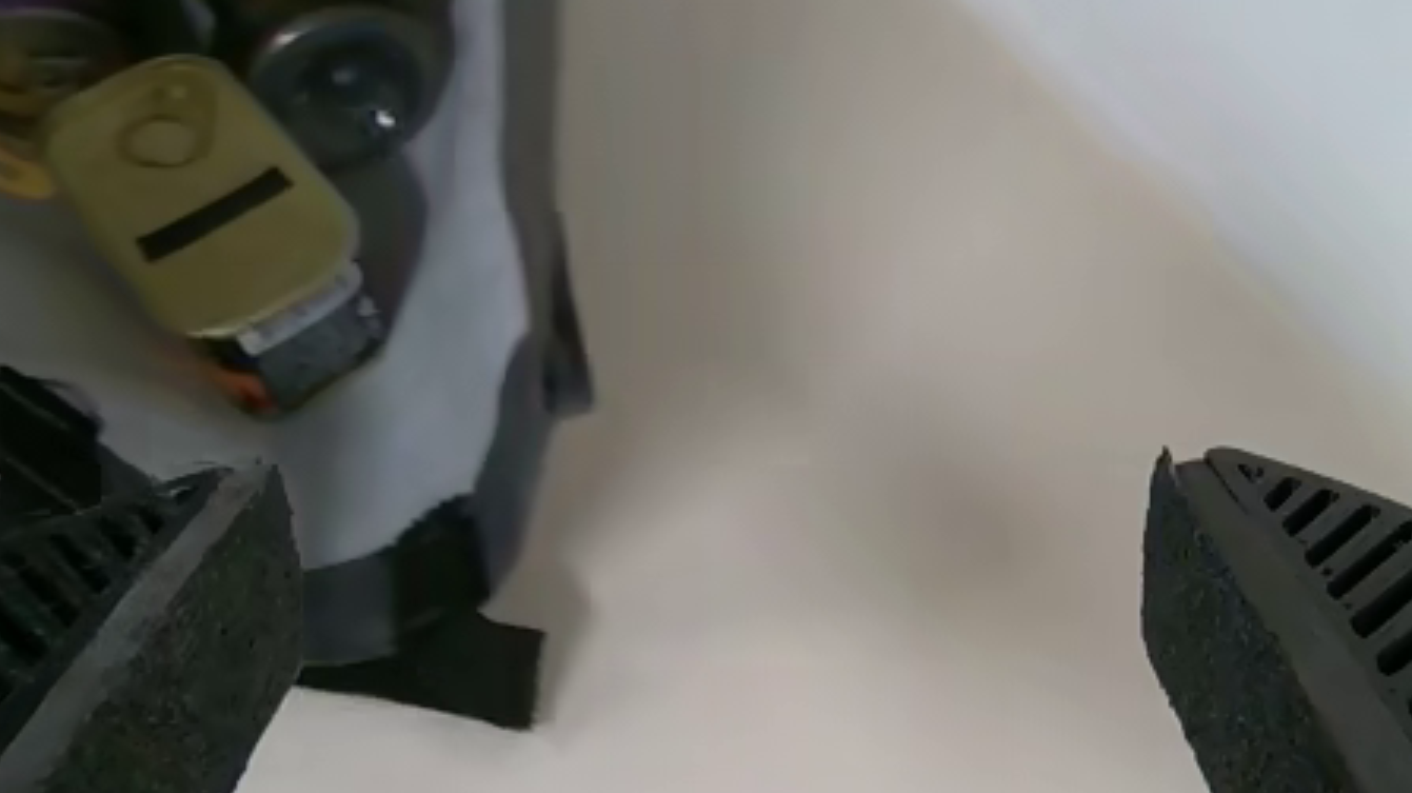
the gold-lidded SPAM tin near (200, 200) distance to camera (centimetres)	33.6
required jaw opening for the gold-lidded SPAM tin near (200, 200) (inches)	2.2
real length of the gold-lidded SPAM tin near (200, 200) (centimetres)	10.7
